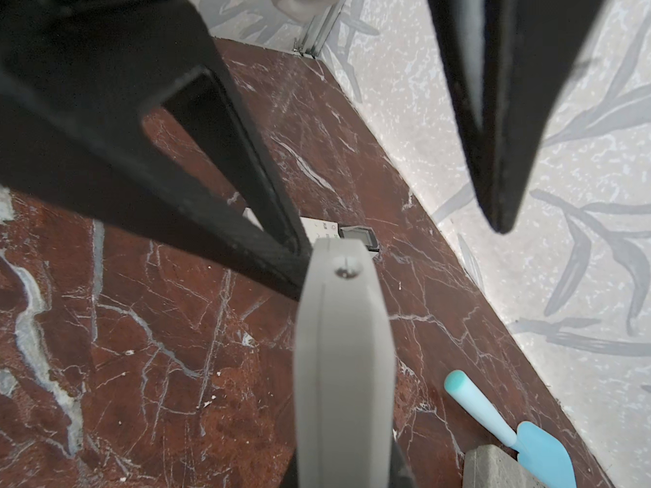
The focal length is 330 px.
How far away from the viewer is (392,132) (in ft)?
1.93

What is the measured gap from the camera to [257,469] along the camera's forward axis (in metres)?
0.22

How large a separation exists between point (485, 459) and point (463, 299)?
0.20m

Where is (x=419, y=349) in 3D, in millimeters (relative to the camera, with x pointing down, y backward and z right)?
(110, -355, 104)

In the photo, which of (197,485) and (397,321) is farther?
(397,321)

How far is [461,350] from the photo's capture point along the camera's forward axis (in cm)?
39.1

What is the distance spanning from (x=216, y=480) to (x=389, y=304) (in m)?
0.23

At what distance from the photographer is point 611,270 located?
40.8cm

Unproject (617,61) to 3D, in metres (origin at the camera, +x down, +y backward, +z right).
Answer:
(-0.196, -0.375, 0.337)

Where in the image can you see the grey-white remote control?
(345, 374)

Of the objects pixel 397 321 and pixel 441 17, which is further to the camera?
pixel 397 321

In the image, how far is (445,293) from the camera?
1.433ft

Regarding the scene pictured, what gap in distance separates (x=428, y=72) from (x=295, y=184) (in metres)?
0.30

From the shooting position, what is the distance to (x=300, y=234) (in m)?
0.10

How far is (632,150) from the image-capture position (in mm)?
377

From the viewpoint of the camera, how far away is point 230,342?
10.11 inches

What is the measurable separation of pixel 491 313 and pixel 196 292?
40.7 centimetres

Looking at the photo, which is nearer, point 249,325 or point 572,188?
point 249,325
